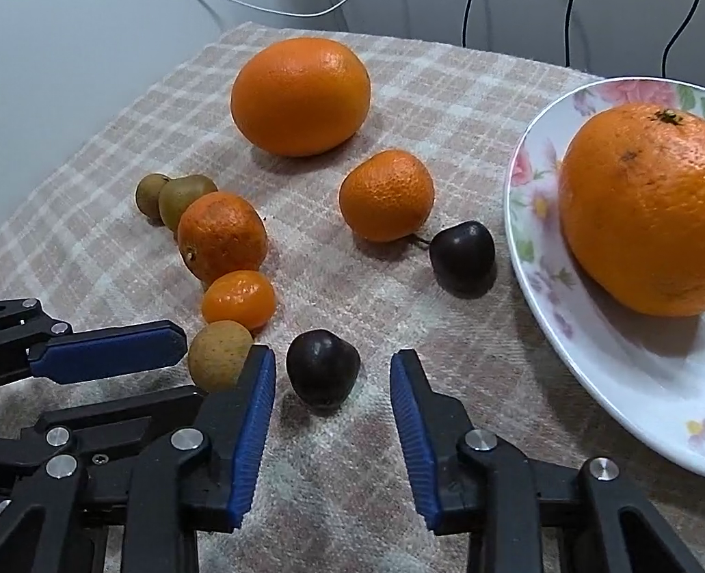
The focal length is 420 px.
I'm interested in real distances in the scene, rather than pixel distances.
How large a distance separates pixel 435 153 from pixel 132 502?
19.2cm

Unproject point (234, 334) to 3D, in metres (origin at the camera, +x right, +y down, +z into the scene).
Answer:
(-0.040, 0.017, 0.139)

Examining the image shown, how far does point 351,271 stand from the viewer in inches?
6.74

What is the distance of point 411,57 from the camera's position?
0.25 meters

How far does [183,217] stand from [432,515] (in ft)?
0.47

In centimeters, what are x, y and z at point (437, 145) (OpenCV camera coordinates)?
(4.4, -7.1, 20.2)

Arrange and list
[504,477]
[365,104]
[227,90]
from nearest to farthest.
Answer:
[504,477], [365,104], [227,90]

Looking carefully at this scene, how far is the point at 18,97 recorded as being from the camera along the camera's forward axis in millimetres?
258

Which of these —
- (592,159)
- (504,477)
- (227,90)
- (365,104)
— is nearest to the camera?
(504,477)

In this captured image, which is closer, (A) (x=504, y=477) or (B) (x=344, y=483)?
(A) (x=504, y=477)

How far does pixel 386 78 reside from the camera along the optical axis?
0.807 ft

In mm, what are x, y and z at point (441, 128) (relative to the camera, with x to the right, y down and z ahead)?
(48, -83, 210)

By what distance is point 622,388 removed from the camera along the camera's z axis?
0.09 meters

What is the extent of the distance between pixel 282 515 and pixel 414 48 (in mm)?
287

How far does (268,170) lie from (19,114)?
26.9 cm

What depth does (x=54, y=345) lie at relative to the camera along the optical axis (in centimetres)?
12.0

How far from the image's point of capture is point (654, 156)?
0.09 metres

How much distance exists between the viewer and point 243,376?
0.10 metres

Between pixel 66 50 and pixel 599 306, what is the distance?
43.3 cm

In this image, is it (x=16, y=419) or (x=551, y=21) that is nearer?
(x=16, y=419)

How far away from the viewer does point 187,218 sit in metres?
0.16

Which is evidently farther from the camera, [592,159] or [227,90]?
[227,90]

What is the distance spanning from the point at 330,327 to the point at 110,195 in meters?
0.20
